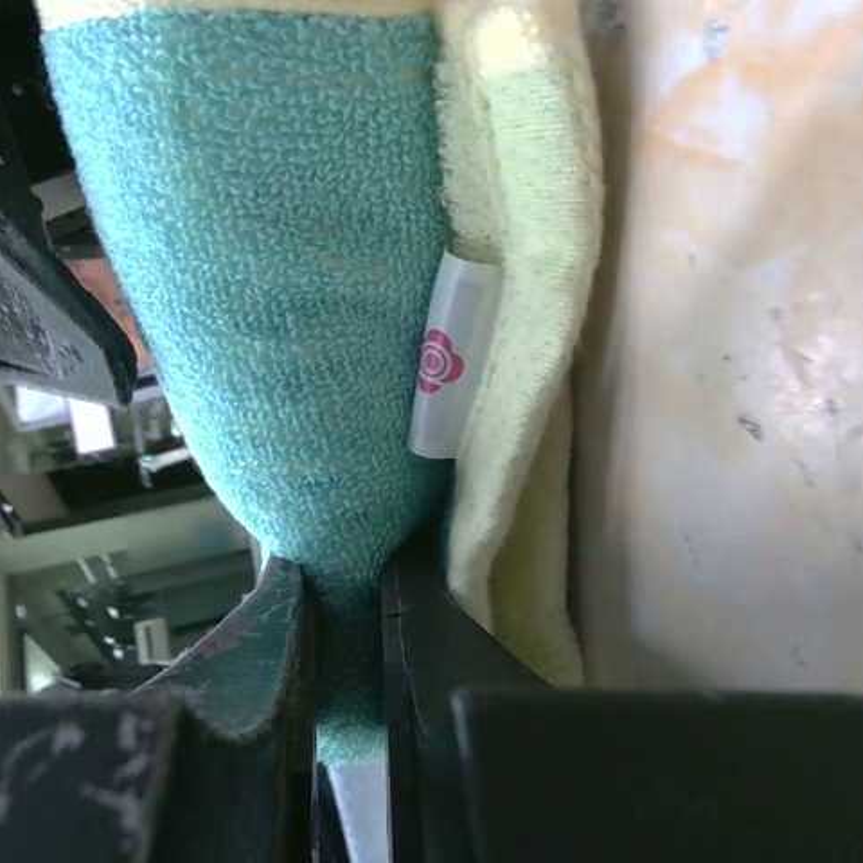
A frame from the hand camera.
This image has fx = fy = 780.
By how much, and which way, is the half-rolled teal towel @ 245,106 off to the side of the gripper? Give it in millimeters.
Left: 12 mm

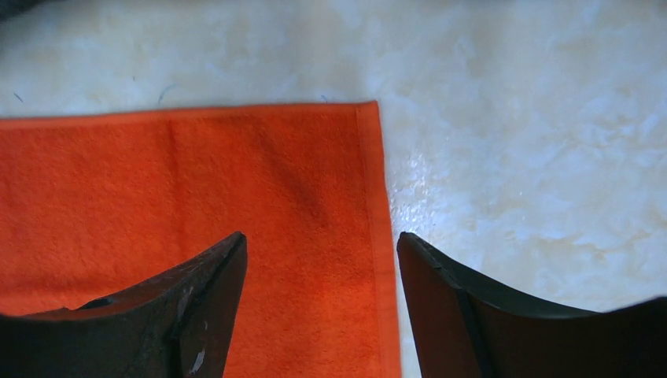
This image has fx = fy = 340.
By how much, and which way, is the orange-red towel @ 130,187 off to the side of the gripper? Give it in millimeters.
Left: 138 mm

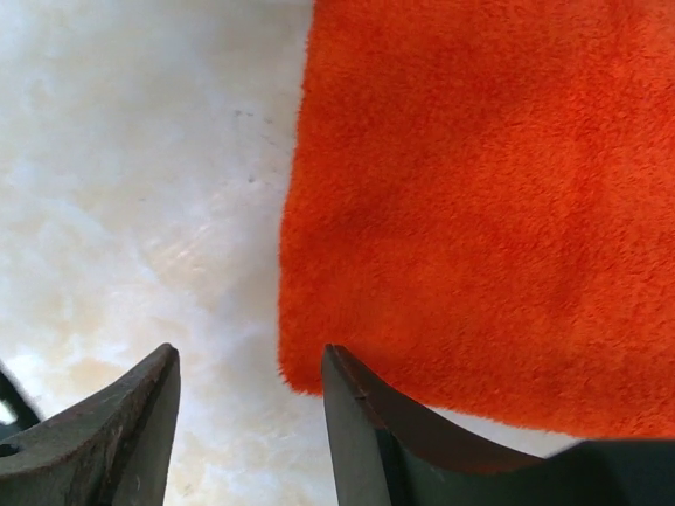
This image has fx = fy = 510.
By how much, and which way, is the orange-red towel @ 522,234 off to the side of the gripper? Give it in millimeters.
Right: 80 mm

